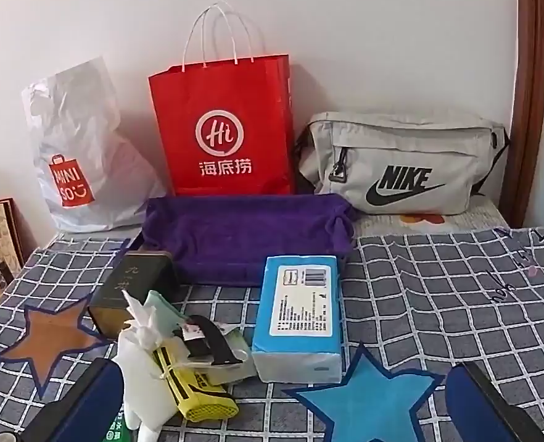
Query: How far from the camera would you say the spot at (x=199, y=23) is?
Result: 26.1 inches
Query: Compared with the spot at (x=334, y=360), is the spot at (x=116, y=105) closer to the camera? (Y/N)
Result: N
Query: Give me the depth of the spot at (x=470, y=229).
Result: 23.6 inches
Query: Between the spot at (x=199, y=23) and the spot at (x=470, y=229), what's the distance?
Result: 24.9 inches
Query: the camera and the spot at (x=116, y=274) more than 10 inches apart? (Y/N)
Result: Y
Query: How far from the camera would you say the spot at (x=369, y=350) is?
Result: 16.2 inches
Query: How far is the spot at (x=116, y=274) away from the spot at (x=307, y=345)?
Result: 10.9 inches
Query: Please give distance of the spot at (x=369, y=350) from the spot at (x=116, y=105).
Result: 22.5 inches
